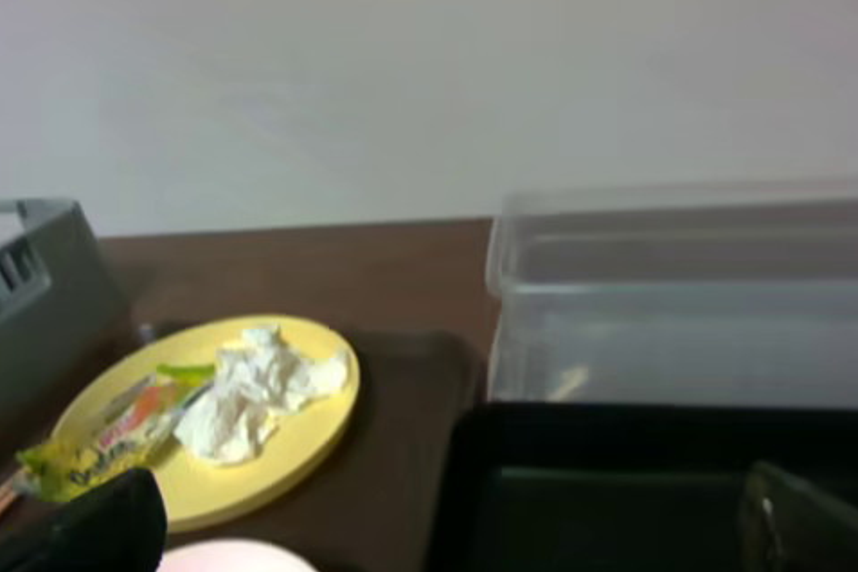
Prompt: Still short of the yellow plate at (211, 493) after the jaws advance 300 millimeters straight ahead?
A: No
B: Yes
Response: A

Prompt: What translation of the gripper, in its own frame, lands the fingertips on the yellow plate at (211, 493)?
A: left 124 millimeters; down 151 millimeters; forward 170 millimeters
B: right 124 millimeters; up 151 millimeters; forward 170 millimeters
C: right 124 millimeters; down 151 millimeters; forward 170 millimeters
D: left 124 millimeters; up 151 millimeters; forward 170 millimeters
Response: A

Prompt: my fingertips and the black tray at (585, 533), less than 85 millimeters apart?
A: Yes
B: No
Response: B

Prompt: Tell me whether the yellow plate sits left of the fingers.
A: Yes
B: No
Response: A

